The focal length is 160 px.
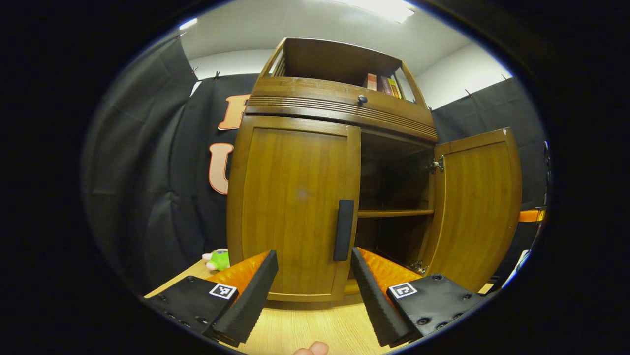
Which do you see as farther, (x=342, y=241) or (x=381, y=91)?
(x=381, y=91)

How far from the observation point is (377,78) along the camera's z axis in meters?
0.57

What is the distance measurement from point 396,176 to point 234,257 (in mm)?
675

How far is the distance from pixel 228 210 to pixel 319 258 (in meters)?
0.22

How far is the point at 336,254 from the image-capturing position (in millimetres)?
279

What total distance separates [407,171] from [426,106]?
30.2 centimetres

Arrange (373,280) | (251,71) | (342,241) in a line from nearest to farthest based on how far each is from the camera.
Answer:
(373,280) < (342,241) < (251,71)

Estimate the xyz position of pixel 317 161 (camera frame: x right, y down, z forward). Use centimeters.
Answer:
(0.7, -4.2, 32.4)

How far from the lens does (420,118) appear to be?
378mm

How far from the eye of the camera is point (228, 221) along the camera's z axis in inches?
11.01

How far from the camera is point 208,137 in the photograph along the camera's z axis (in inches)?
29.61

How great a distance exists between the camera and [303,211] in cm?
31.2

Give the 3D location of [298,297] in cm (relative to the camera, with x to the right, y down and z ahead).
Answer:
(-3.9, 32.7, 28.4)

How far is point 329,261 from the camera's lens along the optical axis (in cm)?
30.4

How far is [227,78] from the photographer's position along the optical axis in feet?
2.71

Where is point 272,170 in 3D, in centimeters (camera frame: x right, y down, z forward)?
(-8.5, -2.1, 30.9)

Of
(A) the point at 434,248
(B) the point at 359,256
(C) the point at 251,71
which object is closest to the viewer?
(B) the point at 359,256

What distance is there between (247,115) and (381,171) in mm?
638

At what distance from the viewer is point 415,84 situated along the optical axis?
428 millimetres

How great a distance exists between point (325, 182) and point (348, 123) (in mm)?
172

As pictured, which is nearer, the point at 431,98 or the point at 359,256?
the point at 359,256

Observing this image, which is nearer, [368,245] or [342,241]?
[342,241]

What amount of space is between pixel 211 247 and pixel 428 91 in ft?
9.11
